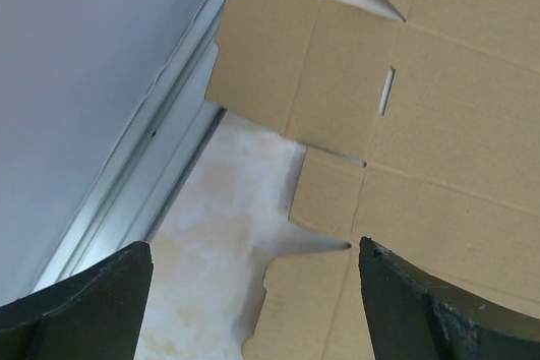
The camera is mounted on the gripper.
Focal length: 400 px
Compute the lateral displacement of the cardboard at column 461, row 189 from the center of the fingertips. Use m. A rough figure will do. For the cardboard at column 461, row 189: 0.12 m to the right.
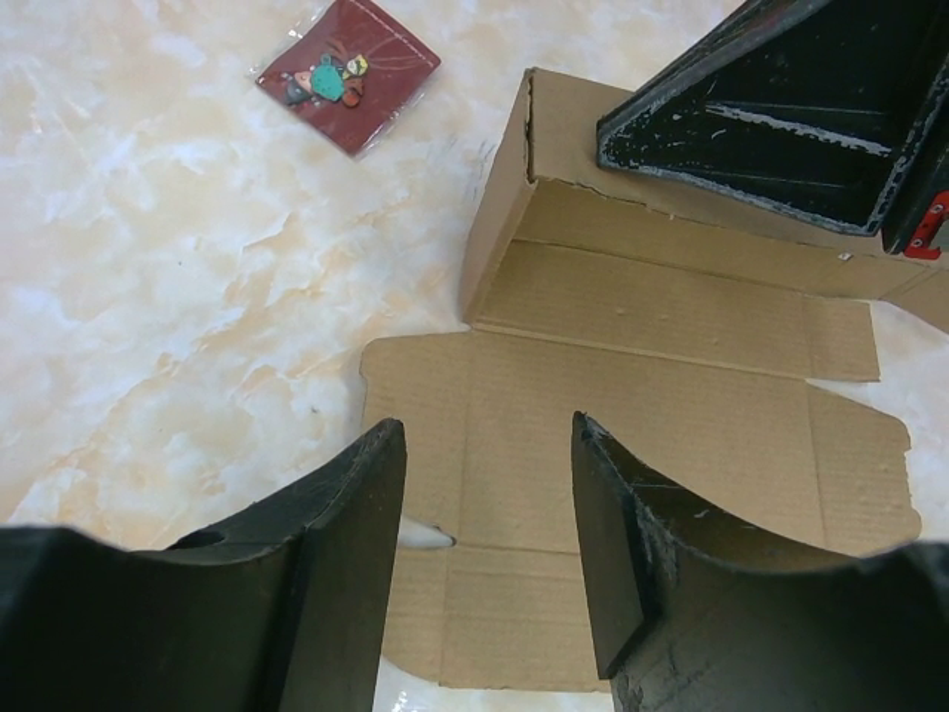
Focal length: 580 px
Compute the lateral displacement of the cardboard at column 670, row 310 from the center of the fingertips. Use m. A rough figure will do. For the cardboard at column 670, row 310: 0.09 m to the right.
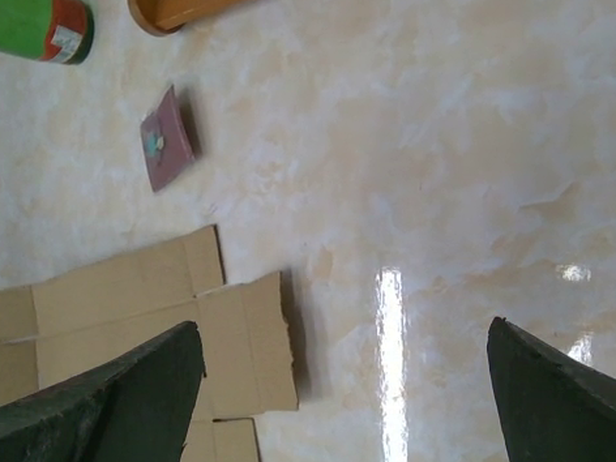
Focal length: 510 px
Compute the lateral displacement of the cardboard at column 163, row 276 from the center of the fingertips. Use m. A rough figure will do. For the cardboard at column 163, row 276: 0.15 m to the left.
